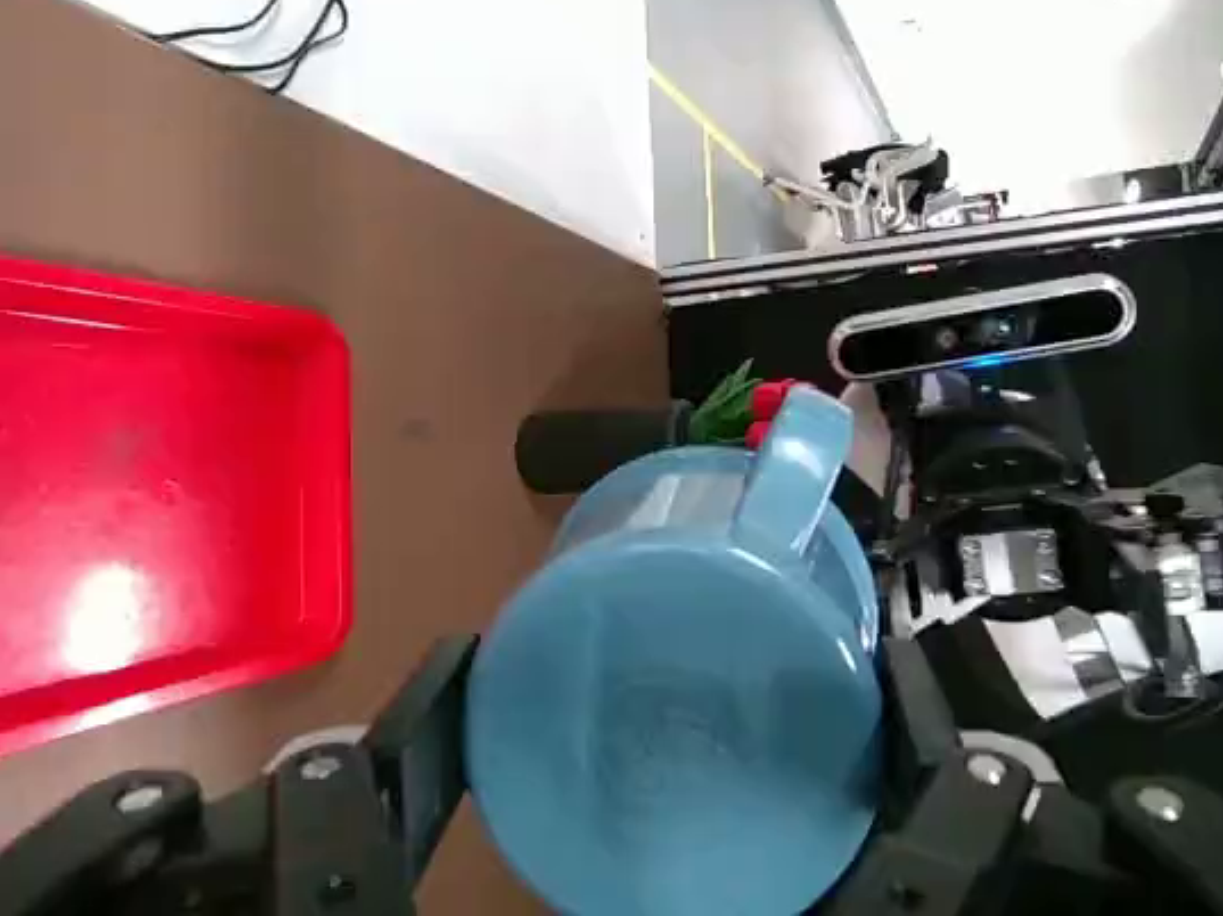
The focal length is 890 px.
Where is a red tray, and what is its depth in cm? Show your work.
Position in the image: (176, 484)
Endpoints: (174, 288), (174, 700)
Size in the image = 700 - 288 = 412 px
Physical size ≈ 26.0 cm
Distance = focal length × physical size / size in the image = 890 × 26.0 / 412 = 56.2 cm
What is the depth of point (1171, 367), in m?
1.121
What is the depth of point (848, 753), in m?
0.129
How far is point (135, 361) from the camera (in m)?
0.569
